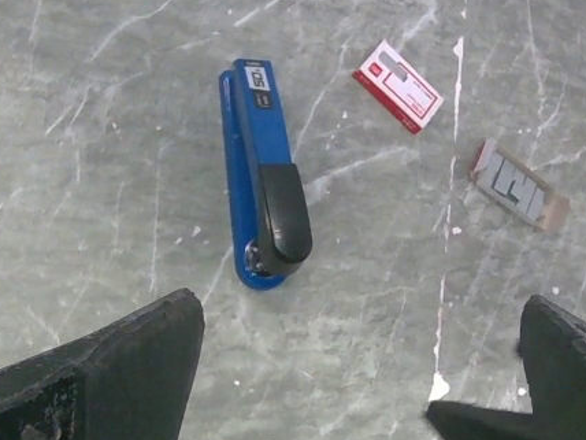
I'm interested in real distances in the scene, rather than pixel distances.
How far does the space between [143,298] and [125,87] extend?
0.450 ft

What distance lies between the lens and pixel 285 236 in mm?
352

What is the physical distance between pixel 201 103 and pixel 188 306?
298 millimetres

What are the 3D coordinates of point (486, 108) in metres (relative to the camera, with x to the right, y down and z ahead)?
(0.171, -0.098, 0.503)

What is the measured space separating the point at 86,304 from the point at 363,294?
182 mm

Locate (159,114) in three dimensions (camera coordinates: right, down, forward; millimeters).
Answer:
(-86, -69, 409)

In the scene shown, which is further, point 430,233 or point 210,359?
point 430,233

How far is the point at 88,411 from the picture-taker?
0.312 ft

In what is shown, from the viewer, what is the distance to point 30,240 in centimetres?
36.9

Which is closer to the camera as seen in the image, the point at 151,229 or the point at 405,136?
the point at 151,229

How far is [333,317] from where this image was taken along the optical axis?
42.0 cm

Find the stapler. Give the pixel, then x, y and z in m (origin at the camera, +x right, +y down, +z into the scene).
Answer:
(262, 177), at (-0.017, -0.025, 0.364)

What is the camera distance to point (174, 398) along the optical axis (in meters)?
0.132

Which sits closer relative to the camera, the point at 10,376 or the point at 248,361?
the point at 10,376

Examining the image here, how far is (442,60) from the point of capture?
497 mm

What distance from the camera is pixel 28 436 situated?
8.0 centimetres

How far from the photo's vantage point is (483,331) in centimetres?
45.8

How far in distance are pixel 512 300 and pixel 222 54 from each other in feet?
0.981
